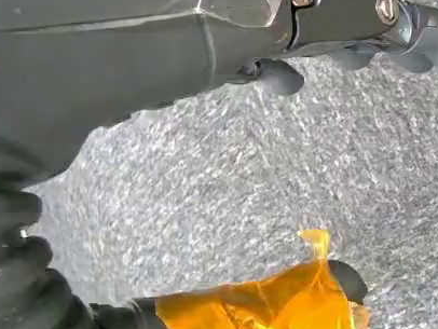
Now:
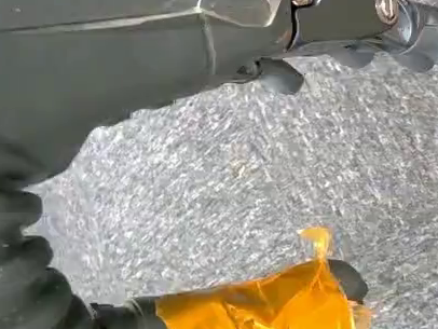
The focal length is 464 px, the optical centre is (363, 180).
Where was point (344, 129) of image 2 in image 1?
[341, 114]
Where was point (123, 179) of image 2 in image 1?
[122, 167]
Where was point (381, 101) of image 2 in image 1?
[377, 85]
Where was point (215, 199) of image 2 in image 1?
[213, 185]
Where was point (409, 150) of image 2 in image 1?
[405, 134]
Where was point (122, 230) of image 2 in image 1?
[122, 217]
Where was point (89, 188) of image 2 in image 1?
[88, 176]
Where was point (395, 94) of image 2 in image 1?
[391, 78]
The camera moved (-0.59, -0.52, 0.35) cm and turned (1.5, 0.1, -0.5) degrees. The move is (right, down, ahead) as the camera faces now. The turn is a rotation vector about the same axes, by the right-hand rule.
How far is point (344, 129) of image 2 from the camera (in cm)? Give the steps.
Match in image 1: (341, 114)
Lens distortion: small
Without the rotation = (341, 114) rotated by (-1.5, -0.1, 0.5) degrees = (341, 126)
Disparity in x = 341 − 344 = -3 px, too small to triangulate
Depth by eye ≈ 69.9 cm
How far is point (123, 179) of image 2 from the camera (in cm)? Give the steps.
Match in image 1: (122, 167)
Lens distortion: small
Without the rotation = (122, 167) rotated by (-1.5, -0.1, 0.5) degrees = (121, 177)
Disparity in x = 121 − 123 = -2 px, too small to triangulate
Depth by eye ≈ 97.0 cm
